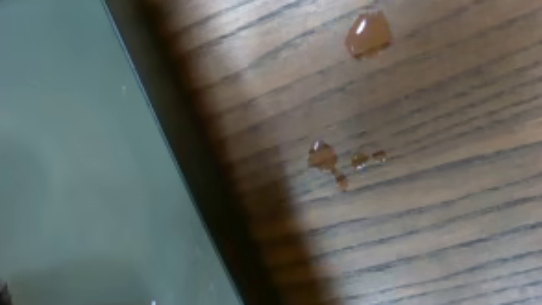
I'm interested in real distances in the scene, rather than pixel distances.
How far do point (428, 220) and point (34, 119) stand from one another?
0.136 meters

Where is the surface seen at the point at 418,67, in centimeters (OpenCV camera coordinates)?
(4.5, -2.6, 18.0)

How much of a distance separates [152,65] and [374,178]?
7.8 cm

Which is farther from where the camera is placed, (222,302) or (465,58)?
(222,302)

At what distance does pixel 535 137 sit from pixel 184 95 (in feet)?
0.363

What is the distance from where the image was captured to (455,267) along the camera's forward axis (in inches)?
7.79

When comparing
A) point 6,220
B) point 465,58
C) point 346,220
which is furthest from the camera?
point 6,220

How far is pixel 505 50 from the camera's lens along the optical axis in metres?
0.173

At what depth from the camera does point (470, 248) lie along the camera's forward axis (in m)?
0.195

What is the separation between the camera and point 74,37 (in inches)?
7.66

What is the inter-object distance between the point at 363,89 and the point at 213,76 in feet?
0.157

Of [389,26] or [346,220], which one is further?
[346,220]

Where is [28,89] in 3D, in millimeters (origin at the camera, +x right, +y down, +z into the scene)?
(-81, -21, 204)

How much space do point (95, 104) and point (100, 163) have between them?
0.068ft

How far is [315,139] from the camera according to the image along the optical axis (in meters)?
0.193

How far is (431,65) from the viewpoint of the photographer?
17.9cm

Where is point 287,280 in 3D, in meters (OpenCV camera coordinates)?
(0.006, 0.043, 0.211)

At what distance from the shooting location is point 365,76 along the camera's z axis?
0.184m

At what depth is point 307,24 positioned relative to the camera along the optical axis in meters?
0.182

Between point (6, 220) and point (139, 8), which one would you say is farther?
point (6, 220)

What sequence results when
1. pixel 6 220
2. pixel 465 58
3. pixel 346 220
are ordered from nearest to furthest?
1. pixel 465 58
2. pixel 346 220
3. pixel 6 220

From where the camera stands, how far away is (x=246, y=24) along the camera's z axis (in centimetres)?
18.6
